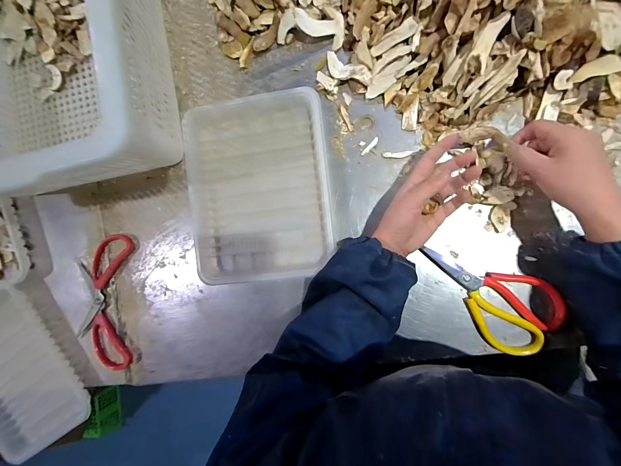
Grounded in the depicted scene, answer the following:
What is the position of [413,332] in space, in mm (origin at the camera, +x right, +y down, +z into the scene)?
(146, 142, 404)

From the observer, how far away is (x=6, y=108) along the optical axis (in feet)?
1.558

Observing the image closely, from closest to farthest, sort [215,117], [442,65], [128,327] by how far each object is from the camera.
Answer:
1. [442,65]
2. [215,117]
3. [128,327]

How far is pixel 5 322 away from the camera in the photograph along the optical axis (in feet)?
1.772

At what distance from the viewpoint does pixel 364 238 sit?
1.182 feet

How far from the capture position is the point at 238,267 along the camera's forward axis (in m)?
0.436

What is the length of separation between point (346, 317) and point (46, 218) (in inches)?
20.82

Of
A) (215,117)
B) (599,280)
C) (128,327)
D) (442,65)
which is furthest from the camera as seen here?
(128,327)

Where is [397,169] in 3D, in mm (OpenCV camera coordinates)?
(124, -90, 401)

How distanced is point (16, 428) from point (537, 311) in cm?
92.6

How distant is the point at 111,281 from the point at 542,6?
0.709m

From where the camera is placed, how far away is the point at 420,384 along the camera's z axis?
26.3 centimetres

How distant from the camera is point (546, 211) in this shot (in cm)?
37.1

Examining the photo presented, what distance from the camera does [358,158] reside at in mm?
411

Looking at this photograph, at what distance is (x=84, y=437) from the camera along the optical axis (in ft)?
4.531

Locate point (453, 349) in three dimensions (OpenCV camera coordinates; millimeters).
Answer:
(203, 165, 401)

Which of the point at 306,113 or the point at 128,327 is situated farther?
the point at 128,327

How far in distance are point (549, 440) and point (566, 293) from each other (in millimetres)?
224

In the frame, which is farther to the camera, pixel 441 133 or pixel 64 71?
pixel 64 71

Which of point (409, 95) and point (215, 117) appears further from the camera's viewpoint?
point (215, 117)

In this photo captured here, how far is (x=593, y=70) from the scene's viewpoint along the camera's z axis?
1.143 feet

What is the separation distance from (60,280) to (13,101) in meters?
0.315

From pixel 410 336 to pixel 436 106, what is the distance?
32.0cm
